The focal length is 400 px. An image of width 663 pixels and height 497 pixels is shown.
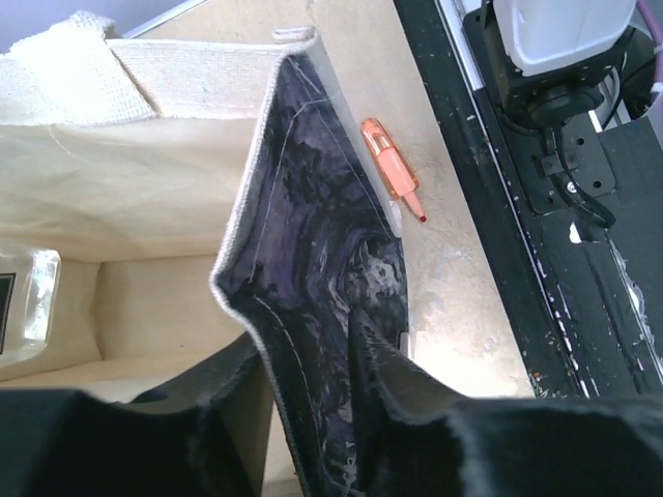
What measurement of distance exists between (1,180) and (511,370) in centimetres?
40.9

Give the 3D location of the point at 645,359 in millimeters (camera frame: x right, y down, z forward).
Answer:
(262, 91, 338)

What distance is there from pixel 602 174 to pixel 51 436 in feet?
1.343

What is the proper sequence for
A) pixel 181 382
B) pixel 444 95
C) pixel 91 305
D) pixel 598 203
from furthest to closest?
pixel 91 305 → pixel 444 95 → pixel 598 203 → pixel 181 382

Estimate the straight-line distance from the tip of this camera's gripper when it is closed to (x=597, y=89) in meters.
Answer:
0.253

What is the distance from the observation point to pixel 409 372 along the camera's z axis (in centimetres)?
8.8

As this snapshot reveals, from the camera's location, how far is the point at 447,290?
38.2 centimetres

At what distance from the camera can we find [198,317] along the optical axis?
0.439 metres

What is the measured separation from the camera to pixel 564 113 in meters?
0.258

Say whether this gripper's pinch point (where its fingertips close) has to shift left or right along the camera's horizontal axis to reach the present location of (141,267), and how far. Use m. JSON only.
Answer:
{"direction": "left", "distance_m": 0.215}

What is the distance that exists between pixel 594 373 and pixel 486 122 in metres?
0.246

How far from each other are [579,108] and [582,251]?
14.6 cm

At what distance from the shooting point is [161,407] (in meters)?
0.064

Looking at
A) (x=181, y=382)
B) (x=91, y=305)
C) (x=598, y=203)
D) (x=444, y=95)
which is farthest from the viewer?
(x=91, y=305)

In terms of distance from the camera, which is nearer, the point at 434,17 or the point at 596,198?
the point at 596,198

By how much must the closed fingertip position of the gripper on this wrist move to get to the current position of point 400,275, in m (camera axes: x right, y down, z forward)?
(0.067, -0.003, 0.226)

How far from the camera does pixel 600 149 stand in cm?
34.5

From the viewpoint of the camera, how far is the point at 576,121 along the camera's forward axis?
0.348 metres

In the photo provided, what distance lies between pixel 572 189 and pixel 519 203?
4.4cm

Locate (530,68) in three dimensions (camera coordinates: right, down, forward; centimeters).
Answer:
(11.0, -10.4, 22.5)

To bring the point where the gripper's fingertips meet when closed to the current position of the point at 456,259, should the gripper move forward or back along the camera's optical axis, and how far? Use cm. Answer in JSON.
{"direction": "forward", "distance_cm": 23.3}

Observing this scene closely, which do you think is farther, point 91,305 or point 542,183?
point 91,305

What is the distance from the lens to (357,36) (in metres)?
0.411

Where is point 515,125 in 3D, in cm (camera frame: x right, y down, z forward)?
(16.2, -11.5, 36.3)

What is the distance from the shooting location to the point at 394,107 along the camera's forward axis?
39.9 cm

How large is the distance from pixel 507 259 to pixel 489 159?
9.5 centimetres
